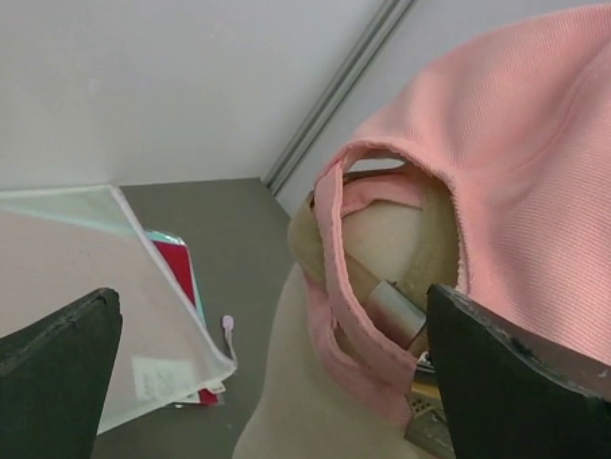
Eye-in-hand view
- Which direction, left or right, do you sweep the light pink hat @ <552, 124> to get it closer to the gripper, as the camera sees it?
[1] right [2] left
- [2]
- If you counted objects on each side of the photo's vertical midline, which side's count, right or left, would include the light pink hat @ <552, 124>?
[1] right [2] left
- [1]
